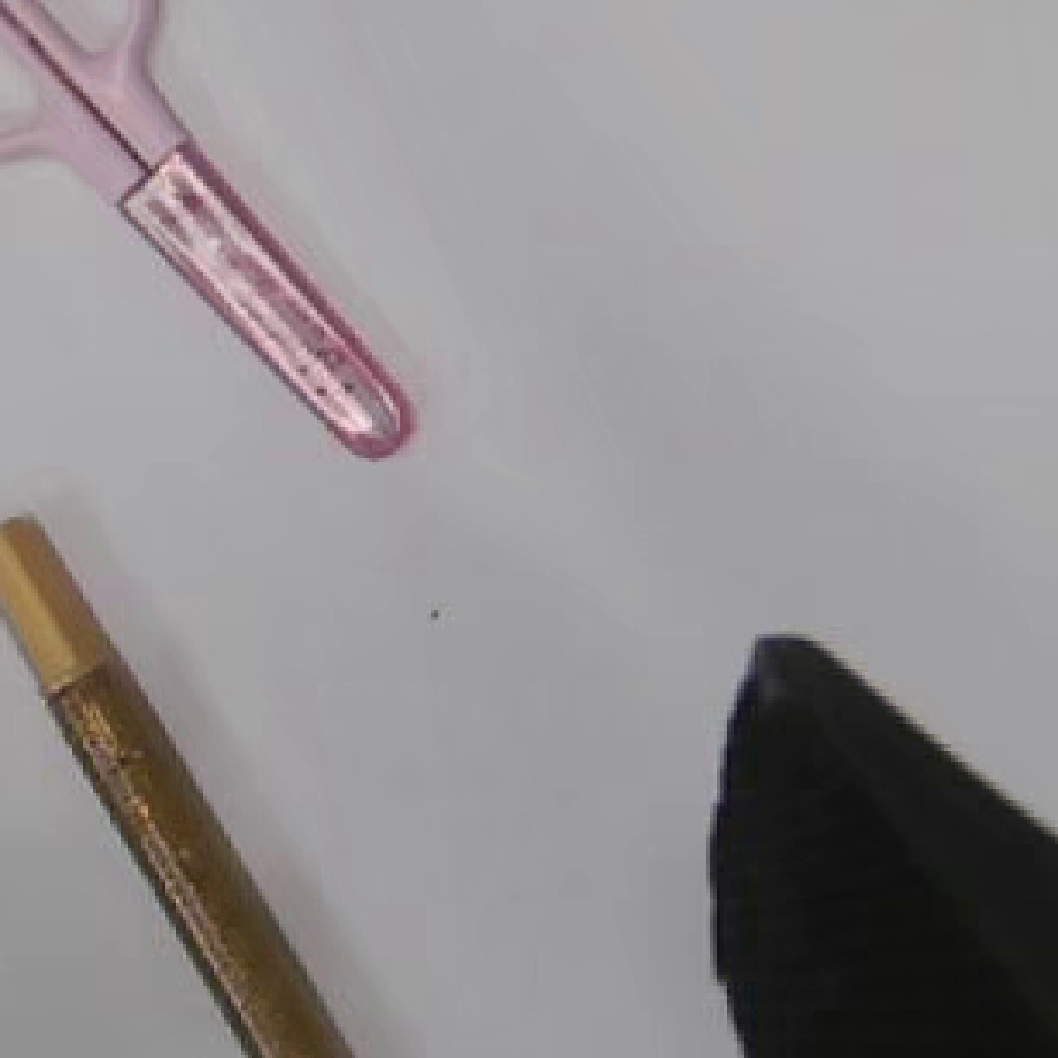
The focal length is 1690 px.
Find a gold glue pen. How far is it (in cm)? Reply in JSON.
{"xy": [184, 832], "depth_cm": 30.7}
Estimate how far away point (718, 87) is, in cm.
30.6
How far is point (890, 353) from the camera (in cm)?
30.1
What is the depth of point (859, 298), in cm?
30.2
